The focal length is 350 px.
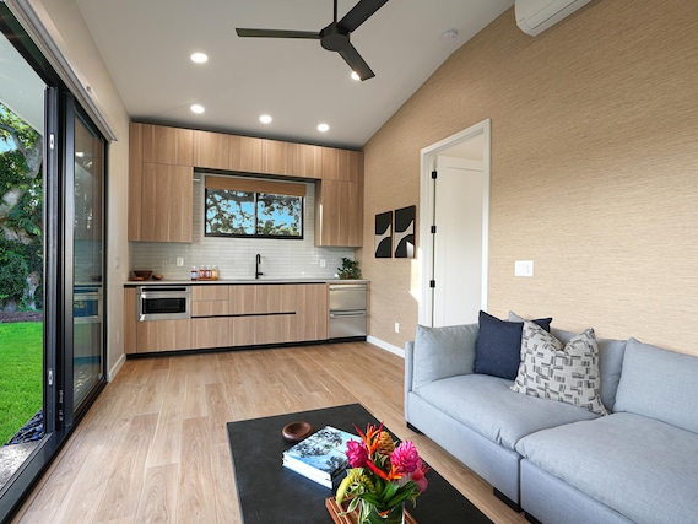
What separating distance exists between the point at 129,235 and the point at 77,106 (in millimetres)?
2074

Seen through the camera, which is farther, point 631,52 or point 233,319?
point 233,319

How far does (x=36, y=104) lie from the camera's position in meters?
2.06

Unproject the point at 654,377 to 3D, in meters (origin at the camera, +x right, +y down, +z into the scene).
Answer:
(1.50, 0.57, 1.81)

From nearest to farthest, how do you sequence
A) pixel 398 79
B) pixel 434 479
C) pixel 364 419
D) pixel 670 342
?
pixel 434 479 → pixel 364 419 → pixel 670 342 → pixel 398 79

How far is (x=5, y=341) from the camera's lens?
1.82m

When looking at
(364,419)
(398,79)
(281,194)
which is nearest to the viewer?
(364,419)

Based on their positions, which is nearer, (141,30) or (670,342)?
(670,342)

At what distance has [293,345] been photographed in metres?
4.84

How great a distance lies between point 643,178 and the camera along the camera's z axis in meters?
2.19

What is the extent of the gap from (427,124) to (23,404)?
14.1 ft

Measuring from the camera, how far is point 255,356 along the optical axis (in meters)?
4.28

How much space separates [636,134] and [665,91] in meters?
0.24

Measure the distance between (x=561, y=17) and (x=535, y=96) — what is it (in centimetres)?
51

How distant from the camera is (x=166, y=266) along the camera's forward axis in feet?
15.2

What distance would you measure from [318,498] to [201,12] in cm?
335

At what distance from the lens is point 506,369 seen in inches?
91.6

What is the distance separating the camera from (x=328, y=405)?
113 inches

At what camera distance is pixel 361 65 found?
8.82 feet

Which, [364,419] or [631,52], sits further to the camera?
[631,52]

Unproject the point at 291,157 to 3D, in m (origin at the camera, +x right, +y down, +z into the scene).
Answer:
(-0.83, -1.47, 4.97)

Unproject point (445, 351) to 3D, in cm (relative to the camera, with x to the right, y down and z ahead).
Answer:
(64, 60, 241)

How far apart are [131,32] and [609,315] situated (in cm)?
418
